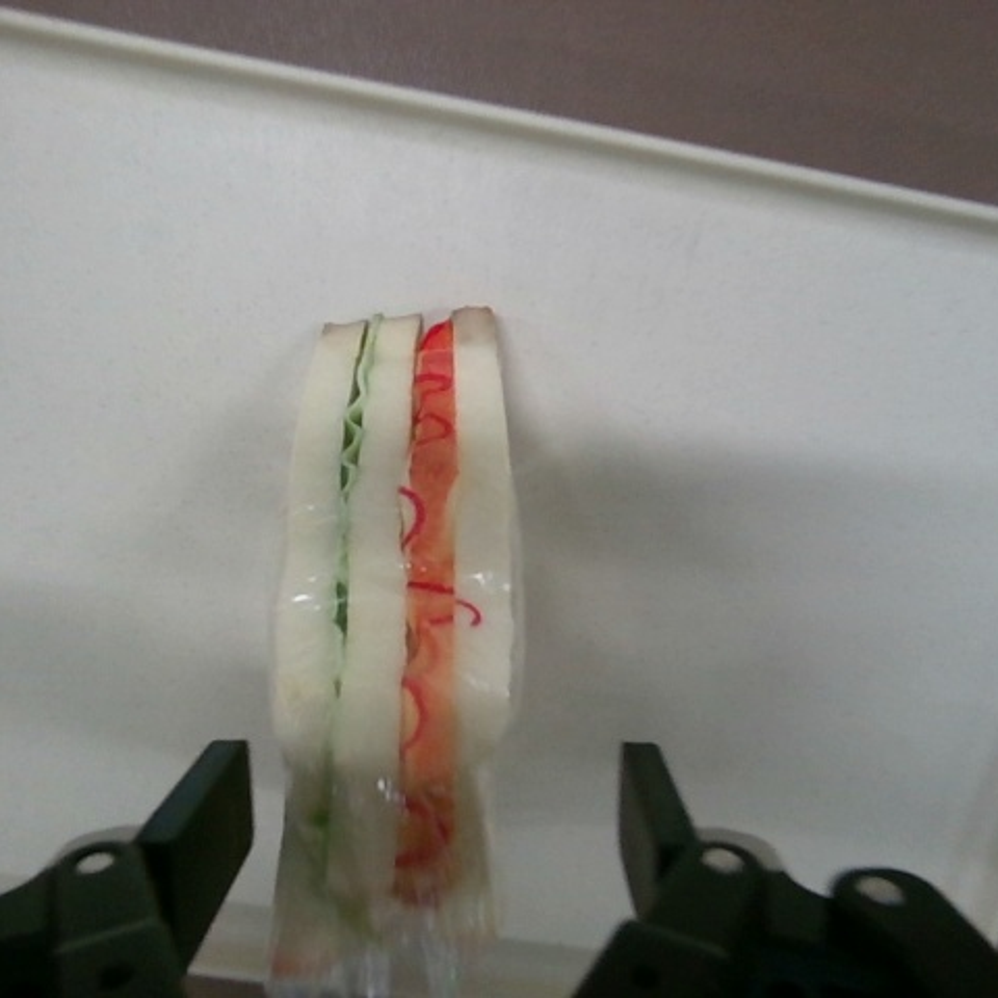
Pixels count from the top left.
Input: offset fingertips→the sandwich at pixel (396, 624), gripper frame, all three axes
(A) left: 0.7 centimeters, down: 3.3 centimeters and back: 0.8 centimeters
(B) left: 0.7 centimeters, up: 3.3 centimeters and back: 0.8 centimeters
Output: B
